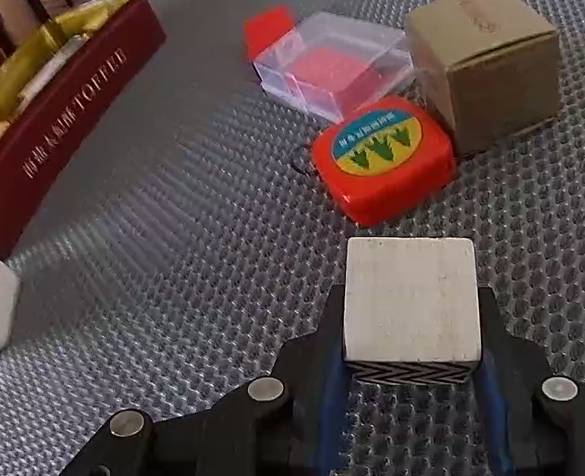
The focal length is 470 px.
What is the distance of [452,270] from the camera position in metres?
0.103

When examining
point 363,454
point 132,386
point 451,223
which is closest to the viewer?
point 363,454

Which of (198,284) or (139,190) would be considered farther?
(139,190)

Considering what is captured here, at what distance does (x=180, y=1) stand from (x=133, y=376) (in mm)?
359

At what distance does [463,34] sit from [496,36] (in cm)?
1.2

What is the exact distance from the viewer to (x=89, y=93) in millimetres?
305

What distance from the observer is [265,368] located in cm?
15.8

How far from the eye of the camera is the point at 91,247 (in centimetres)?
23.7

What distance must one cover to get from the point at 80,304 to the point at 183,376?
8.1 cm

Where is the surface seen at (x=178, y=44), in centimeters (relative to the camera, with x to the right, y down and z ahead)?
(-9.5, -14.5, 33.8)

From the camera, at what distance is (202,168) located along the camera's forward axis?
0.760ft

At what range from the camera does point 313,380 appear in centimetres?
8.9

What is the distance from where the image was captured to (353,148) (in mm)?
168

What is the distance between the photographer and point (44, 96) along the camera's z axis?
27.8 cm

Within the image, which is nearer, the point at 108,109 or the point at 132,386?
the point at 132,386

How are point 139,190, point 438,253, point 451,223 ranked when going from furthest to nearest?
point 139,190
point 451,223
point 438,253

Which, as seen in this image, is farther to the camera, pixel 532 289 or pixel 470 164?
pixel 470 164

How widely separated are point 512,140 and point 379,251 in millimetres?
91

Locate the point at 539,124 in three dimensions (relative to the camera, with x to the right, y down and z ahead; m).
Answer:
(0.095, -0.043, 0.159)

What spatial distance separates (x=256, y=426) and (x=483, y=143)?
0.134m

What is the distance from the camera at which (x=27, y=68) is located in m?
0.393

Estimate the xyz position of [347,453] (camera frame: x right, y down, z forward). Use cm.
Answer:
(1.3, 6.5, 12.9)
